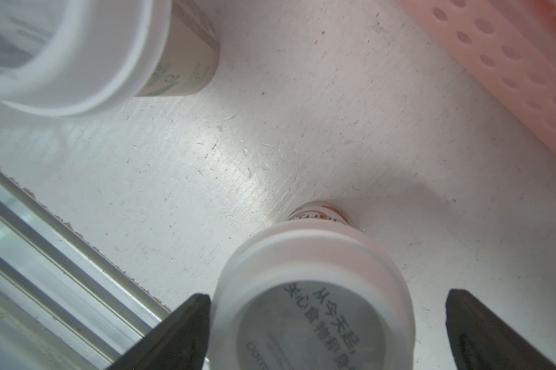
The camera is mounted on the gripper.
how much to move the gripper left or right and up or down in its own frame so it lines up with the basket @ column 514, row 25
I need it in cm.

The gripper should go 6 centimeters right and 9 centimeters up.

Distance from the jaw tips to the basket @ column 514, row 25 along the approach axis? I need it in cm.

3 centimeters along the approach axis.

